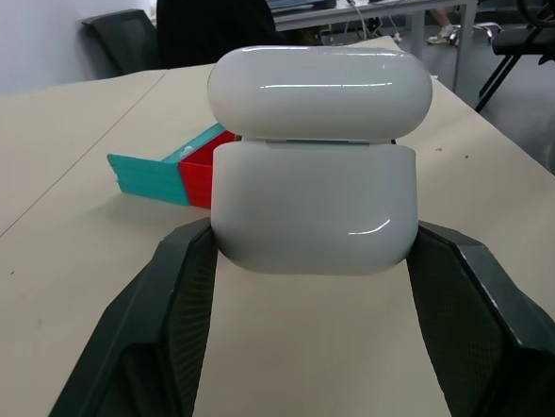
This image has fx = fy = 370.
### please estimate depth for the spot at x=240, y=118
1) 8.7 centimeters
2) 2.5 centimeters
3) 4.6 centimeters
1

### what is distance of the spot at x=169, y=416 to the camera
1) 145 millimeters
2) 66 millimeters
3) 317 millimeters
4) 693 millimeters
2

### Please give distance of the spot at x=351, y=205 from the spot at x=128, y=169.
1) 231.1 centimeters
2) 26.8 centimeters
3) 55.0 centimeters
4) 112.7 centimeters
2

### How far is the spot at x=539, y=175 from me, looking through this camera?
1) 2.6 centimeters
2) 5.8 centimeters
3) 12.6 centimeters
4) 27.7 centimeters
4

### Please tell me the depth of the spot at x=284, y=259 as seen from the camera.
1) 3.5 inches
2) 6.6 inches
1

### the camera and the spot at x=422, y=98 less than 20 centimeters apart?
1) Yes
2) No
1

